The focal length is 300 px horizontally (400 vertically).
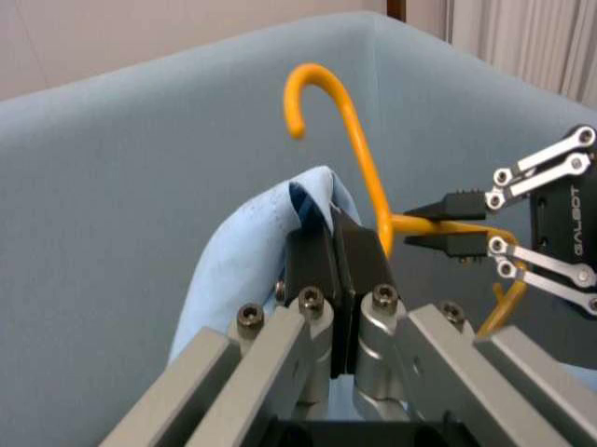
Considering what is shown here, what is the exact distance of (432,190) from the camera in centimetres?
64.0

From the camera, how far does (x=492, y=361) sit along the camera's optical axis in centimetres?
7.5

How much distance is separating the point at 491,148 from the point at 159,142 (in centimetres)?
53.7

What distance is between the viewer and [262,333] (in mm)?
78

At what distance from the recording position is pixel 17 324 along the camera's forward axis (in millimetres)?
384

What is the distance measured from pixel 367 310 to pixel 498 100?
53.2 centimetres

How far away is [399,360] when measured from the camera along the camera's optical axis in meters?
0.088

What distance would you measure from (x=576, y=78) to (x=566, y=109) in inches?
16.44

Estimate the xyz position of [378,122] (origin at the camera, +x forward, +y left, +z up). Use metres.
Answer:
(0.679, -0.185, 0.174)

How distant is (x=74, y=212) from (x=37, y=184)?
0.146 ft

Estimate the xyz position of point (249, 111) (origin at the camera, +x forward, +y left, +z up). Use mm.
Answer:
(510, 78, 145)

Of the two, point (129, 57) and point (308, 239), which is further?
point (129, 57)

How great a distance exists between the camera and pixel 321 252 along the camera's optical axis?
0.118 metres

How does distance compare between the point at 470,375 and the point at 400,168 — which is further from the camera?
the point at 400,168

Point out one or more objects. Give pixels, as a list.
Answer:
- hanger hook (344,101)

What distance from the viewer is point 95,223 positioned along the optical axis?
16.27 inches

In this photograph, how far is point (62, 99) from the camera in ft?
1.253

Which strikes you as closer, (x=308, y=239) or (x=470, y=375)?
(x=470, y=375)
